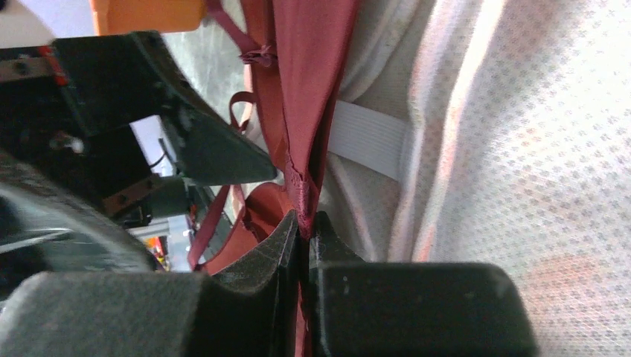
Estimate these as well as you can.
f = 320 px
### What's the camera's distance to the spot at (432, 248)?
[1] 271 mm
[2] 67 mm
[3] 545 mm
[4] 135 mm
4

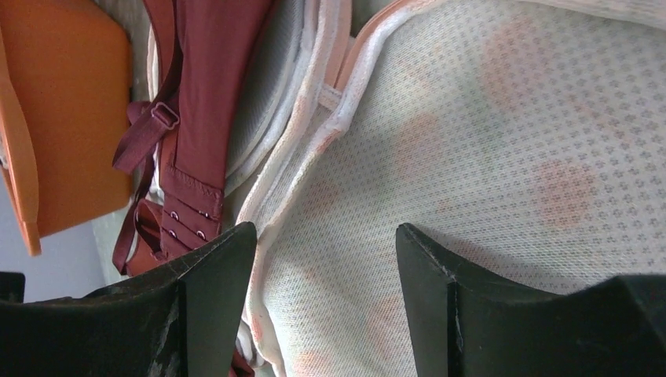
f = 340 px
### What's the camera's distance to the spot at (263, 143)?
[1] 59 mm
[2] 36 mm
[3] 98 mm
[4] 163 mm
4

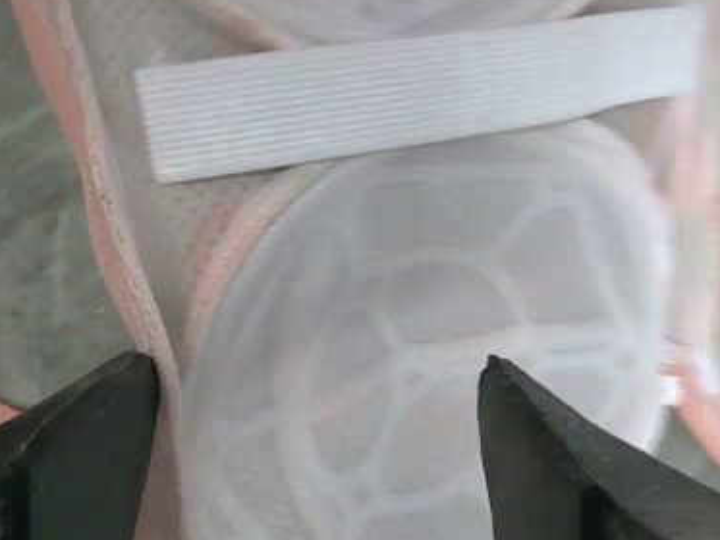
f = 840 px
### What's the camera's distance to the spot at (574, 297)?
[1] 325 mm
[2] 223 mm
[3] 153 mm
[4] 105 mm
2

